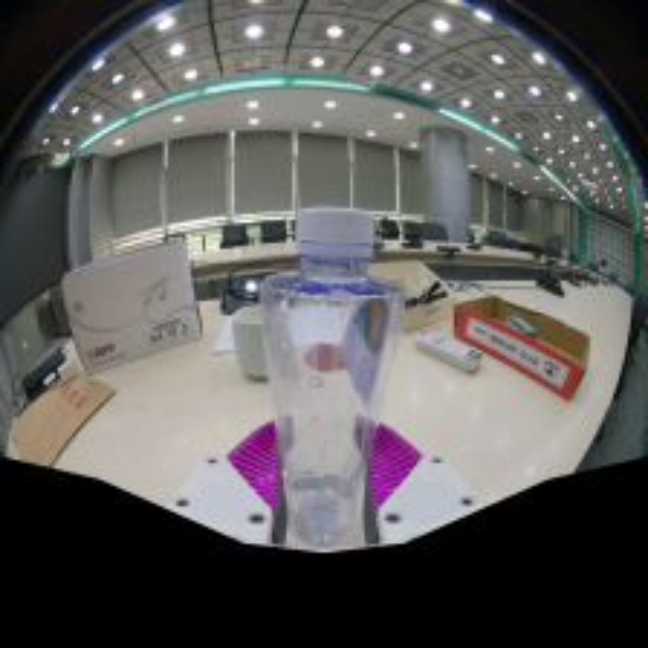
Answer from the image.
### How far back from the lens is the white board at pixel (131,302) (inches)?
15.5 in

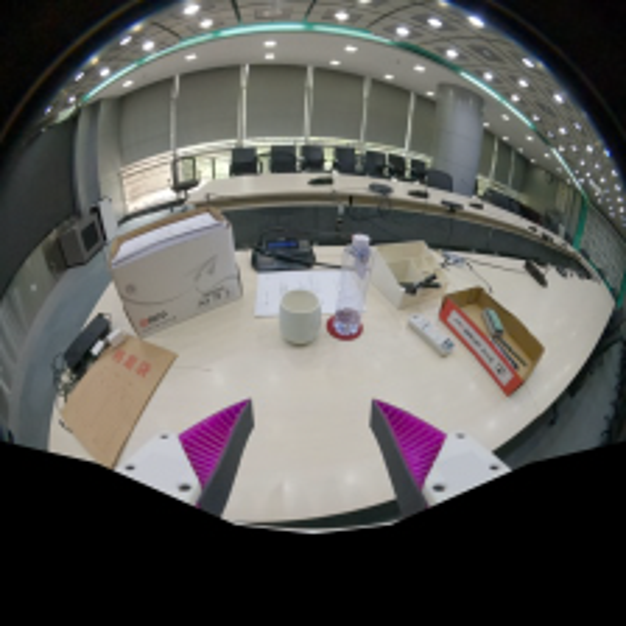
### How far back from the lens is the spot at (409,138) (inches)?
182.1 in

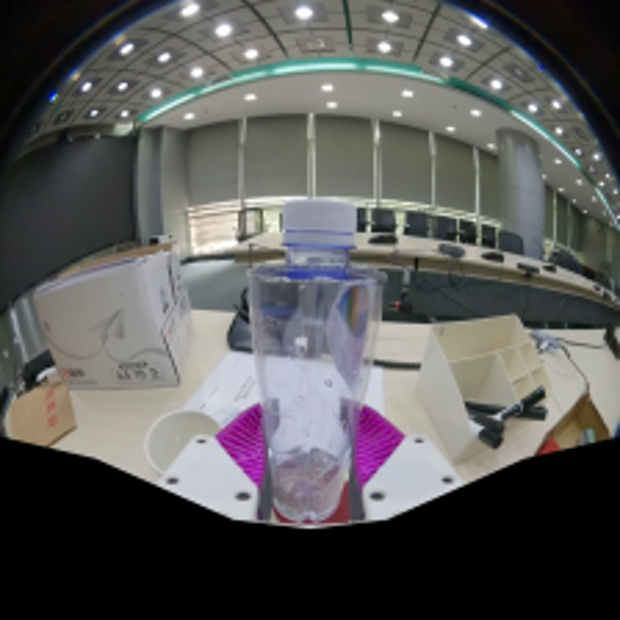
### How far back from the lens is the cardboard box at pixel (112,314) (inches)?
10.7 in

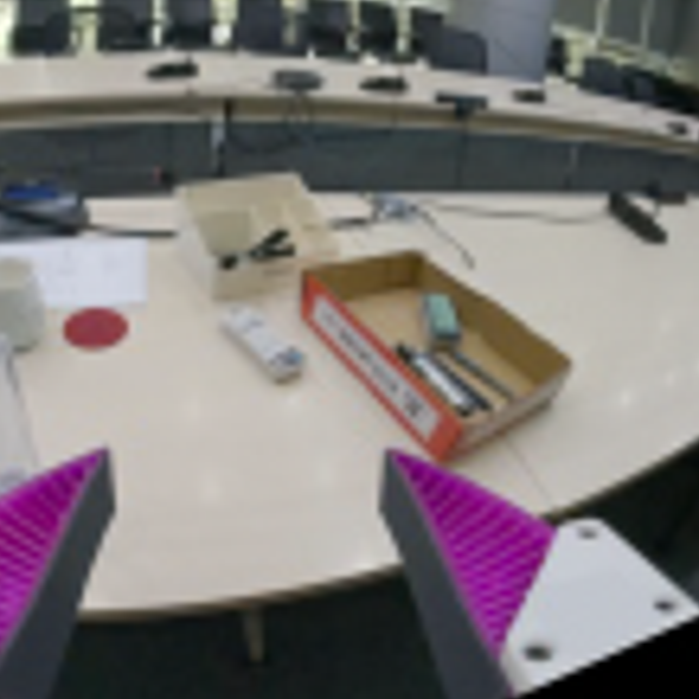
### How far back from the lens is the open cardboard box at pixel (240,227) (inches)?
34.4 in

